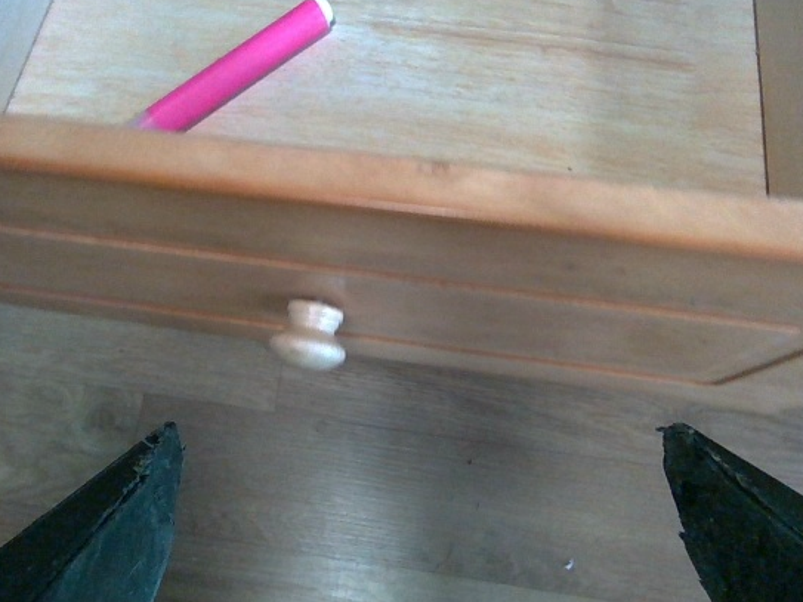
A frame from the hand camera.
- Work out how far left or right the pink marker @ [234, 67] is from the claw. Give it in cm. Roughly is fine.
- From here, 7 centimeters to the left.
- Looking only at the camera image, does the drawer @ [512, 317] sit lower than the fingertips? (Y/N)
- N.
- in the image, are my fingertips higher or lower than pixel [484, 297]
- The fingertips are lower in the image.
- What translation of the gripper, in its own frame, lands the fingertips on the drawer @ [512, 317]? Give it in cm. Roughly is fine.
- The gripper should go 4 centimeters to the right, 2 centimeters down and 8 centimeters forward.
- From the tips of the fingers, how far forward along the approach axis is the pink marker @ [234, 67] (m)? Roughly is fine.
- Approx. 0.20 meters.
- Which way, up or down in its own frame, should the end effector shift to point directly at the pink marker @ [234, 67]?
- Shift up.
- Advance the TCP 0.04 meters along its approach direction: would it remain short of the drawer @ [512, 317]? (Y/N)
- Y
